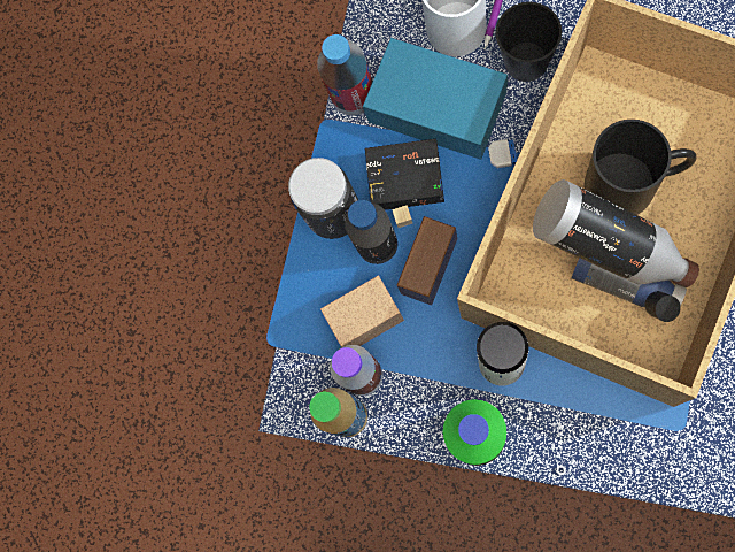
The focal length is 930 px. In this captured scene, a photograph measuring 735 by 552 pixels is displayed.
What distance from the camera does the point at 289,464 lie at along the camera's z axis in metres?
1.82

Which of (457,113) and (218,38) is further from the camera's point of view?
(218,38)

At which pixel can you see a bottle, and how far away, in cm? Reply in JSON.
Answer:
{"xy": [371, 231], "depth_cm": 100.4}

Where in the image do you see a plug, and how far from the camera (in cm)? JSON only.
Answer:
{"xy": [502, 153], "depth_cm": 110.8}

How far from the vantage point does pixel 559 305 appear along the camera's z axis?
1067mm

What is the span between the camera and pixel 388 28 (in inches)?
46.27

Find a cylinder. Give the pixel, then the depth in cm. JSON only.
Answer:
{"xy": [663, 306], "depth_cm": 98.7}

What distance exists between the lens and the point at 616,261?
956 mm

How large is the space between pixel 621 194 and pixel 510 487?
2.973 feet

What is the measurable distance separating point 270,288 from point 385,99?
0.87m

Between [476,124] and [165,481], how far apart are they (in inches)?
43.20

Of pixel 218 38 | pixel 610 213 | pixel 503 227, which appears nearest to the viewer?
pixel 610 213

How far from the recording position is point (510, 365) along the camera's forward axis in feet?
3.05

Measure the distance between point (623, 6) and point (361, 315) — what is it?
44.9 cm

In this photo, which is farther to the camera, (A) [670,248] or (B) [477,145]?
(B) [477,145]

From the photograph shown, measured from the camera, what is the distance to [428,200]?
3.617 ft

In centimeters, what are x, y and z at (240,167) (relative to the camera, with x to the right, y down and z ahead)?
(-26.7, -22.8, 196.9)

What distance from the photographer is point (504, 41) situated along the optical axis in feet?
3.65

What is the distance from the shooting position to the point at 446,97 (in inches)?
42.82

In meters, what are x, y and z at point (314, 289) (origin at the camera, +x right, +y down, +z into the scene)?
(-0.064, 0.016, 1.114)
